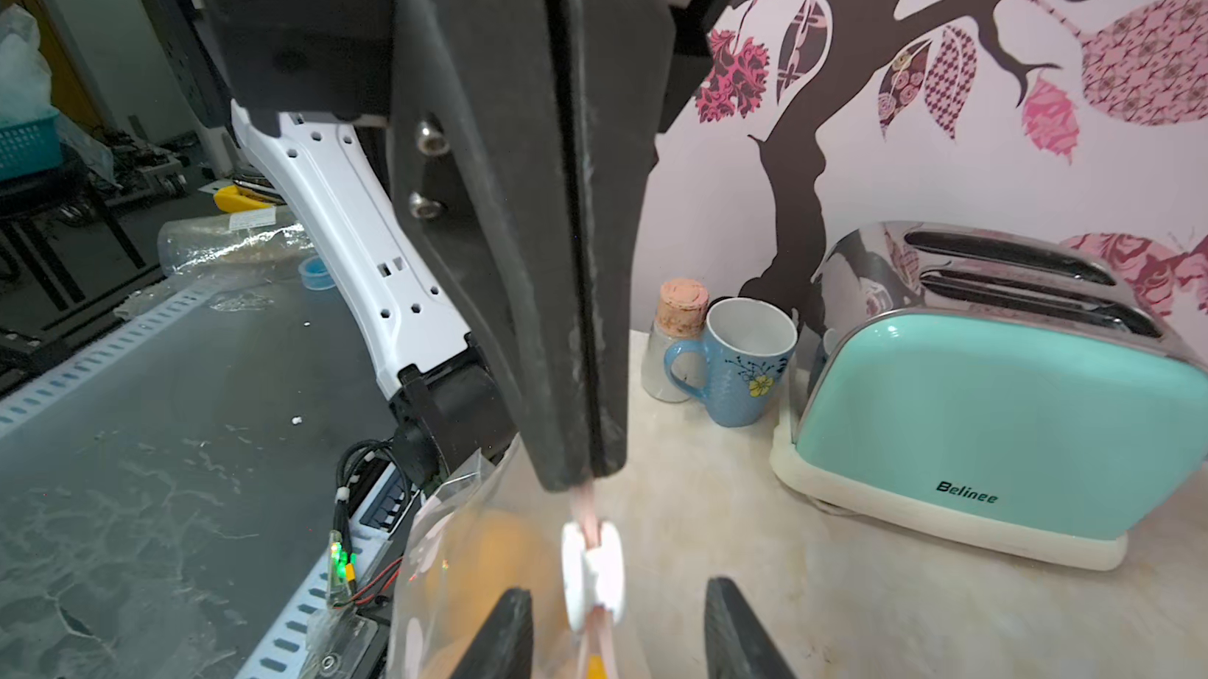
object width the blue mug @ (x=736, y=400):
11.1 cm
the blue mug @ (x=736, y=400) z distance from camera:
46.2 cm
